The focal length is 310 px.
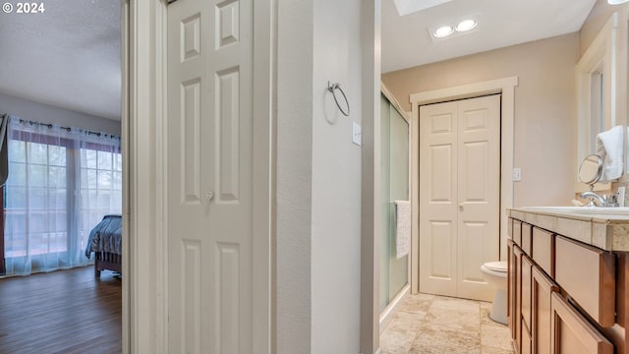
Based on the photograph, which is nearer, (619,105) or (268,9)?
(268,9)

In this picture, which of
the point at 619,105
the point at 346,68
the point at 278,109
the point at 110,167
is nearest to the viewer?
the point at 278,109

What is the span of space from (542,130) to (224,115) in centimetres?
263

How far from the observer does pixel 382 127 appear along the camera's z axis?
2195mm

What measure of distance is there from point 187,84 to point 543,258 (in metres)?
1.67

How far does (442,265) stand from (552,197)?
1106mm

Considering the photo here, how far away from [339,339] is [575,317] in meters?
0.90

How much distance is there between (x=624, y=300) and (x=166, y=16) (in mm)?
2005

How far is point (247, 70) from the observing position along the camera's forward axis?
1328 mm

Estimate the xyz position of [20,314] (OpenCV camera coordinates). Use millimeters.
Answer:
(-2599, 1211, 2701)

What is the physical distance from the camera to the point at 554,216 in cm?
87

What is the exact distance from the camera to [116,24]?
8.37 feet

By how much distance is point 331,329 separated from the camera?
1.28 m

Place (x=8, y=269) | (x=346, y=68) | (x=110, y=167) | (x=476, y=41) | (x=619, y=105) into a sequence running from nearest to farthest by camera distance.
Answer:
(x=346, y=68), (x=619, y=105), (x=476, y=41), (x=8, y=269), (x=110, y=167)

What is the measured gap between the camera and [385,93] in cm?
215

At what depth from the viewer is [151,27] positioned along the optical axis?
158 cm

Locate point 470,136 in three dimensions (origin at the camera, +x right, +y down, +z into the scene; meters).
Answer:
(1.49, -0.39, 2.93)

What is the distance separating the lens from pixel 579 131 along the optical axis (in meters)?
2.40

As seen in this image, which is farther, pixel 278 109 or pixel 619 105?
pixel 619 105

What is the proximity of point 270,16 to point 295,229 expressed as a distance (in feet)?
2.82

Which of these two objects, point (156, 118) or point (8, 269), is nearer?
point (156, 118)

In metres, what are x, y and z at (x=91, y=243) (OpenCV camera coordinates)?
(-3.01, 0.90, 4.14)

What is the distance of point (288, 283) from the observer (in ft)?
3.82
